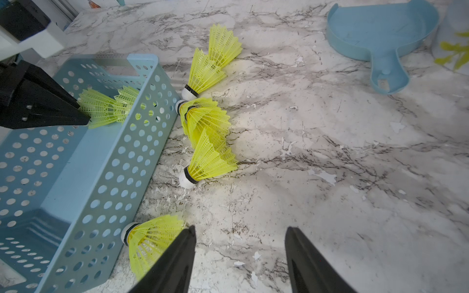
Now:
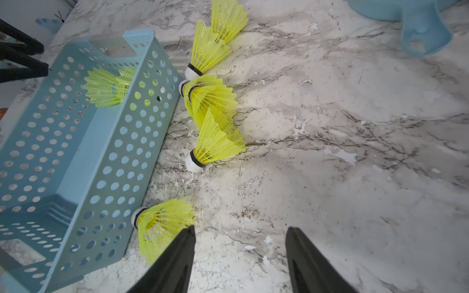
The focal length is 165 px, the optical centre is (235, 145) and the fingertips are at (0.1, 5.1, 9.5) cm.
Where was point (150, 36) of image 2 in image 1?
[154, 62]
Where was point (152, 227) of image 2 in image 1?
[142, 244]
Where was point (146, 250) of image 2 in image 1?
[136, 266]
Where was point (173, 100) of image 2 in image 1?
[170, 120]
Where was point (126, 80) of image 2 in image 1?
[124, 99]
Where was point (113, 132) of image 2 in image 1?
[112, 151]
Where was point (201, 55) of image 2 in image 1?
[198, 78]
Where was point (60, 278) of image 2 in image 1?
out of view
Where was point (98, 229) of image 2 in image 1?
[87, 250]
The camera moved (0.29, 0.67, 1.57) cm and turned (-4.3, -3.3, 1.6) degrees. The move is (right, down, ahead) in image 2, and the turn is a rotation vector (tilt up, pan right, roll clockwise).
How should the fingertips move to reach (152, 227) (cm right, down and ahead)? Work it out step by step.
Match in image 1: (142, 244)
Lens distortion: small
Without the rotation = (142, 244) rotated by (4.3, 3.3, -1.6) degrees = (160, 228)
Parallax in x = 160 - 152 = 8 px, too small to triangulate
Estimated depth ≈ 18.8 cm
Right of the camera ≈ -9.5 cm
Down from the camera ≈ 8.8 cm
Offset = (right, down, depth) - fingertips = (-9.5, 8.8, 18.8) - (0.1, 5.1, 9.5) = (-9.6, 3.7, 9.3) cm
Between the fingers? no
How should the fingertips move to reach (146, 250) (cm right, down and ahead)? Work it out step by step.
Match in image 1: (136, 266)
Lens distortion: small
Without the rotation = (136, 266) rotated by (4.3, 3.3, -1.6) degrees = (156, 247)
Parallax in x = 156 - 146 = 10 px
Pixels from centre = 156 - 235 = -79 px
Depth = (focal length · move right - pixels from centre · move ahead) / parallax = (165 · 0.29 - (-79) · 1.57) / 10 = (47.85 - (-124.03)) / 10 = 171.88 / 10 = 17.2 cm
Right of the camera ≈ -9.3 cm
Down from the camera ≈ 10.3 cm
Offset = (right, down, depth) - fingertips = (-9.3, 10.3, 17.2) - (0.1, 5.1, 9.5) = (-9.4, 5.2, 7.7) cm
Between the fingers? no
